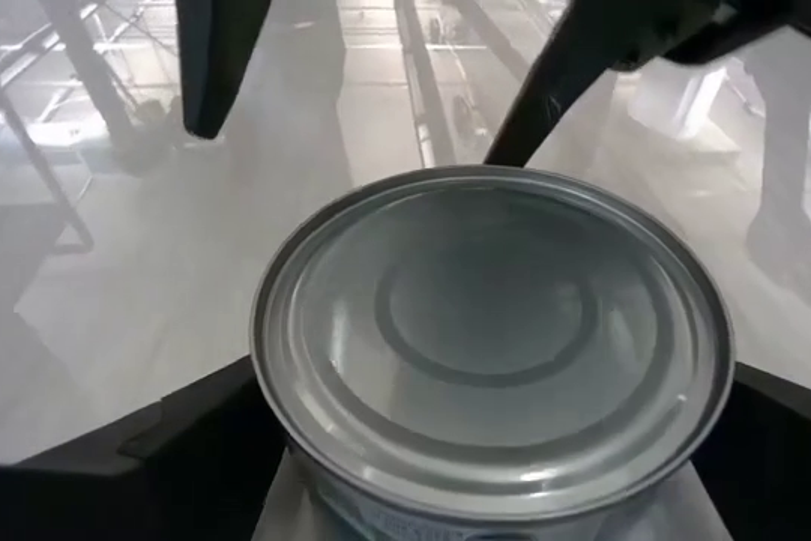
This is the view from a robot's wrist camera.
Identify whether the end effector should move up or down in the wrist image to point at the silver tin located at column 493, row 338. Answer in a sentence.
I'd say up.
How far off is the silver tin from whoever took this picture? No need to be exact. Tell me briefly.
Somewhere near 9cm.
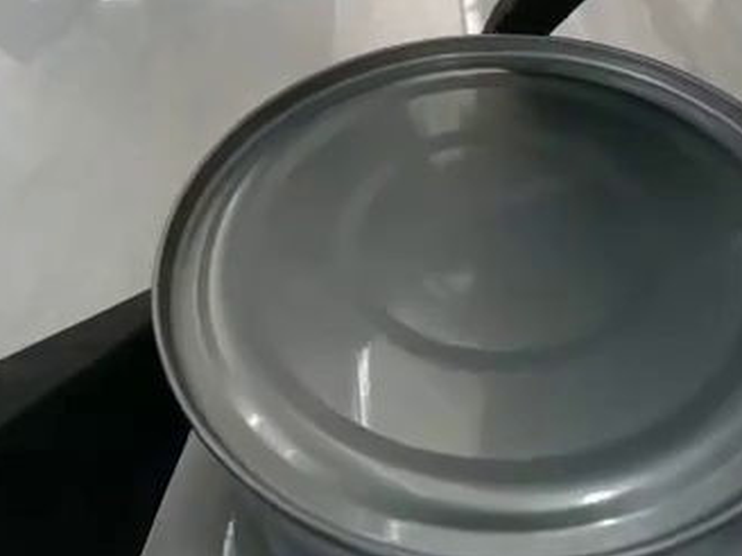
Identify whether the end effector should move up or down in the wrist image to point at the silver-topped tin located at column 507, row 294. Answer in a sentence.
I'd say up.
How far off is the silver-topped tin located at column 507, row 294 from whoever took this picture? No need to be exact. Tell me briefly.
Somewhere near 9cm.
